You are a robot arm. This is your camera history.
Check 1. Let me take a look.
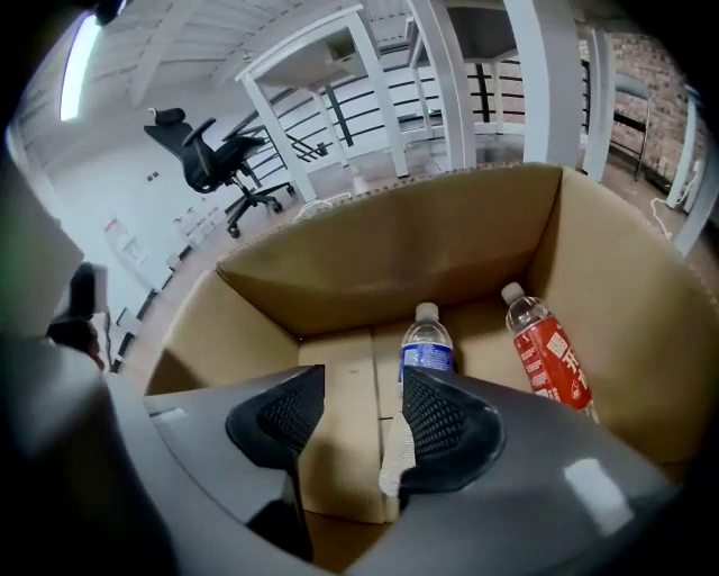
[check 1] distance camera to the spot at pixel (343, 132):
1.327 m
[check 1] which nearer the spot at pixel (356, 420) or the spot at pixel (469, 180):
the spot at pixel (469, 180)
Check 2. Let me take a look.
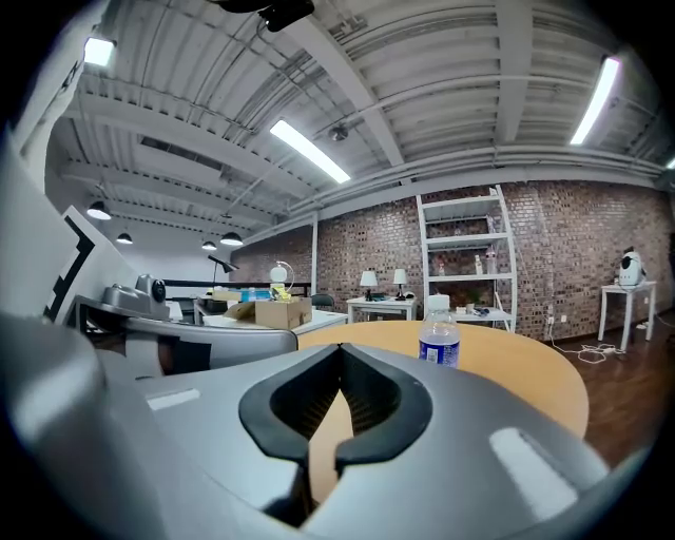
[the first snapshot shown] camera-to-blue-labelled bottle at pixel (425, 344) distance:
0.163 m
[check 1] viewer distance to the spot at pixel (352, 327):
0.269 m
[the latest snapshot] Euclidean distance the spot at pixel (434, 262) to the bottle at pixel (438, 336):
2.190 m
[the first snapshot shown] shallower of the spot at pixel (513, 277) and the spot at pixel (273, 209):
the spot at pixel (513, 277)
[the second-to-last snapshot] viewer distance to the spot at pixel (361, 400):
0.202 m
